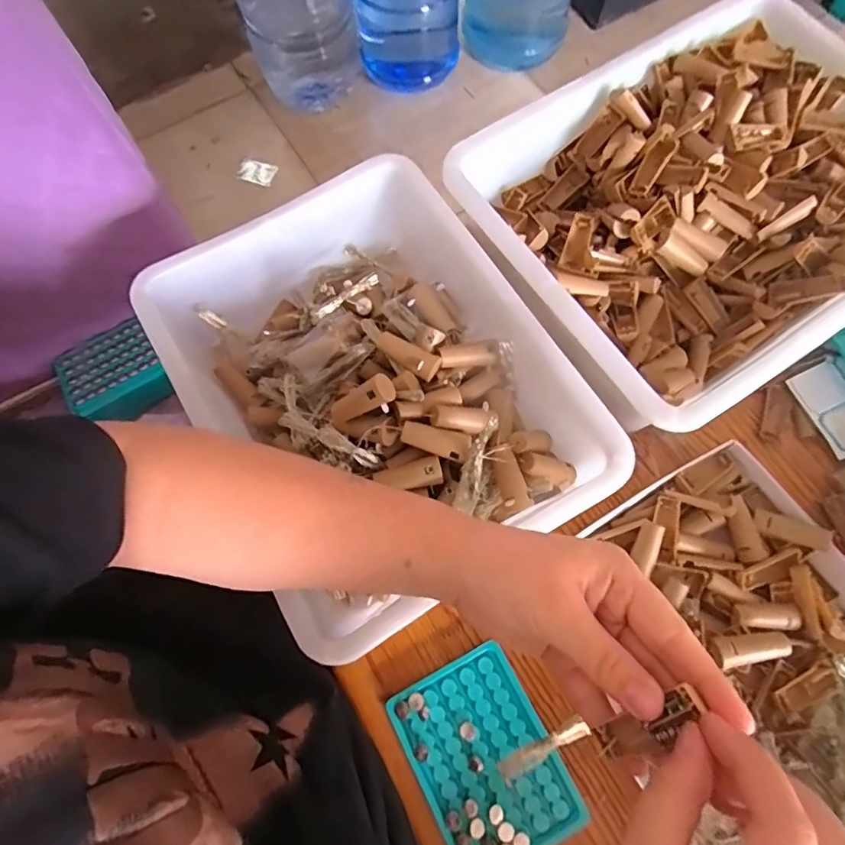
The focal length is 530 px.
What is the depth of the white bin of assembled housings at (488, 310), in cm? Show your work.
Edges: (234, 228), (425, 614)
Actual size ≈ 34.8 cm
Size in the image = √((425 - 234)² + (614 - 228)²) = 431 px
Distance from the camera = focal length × actual size / size in the image = 530 × 34.8 / 431 = 42.8 cm
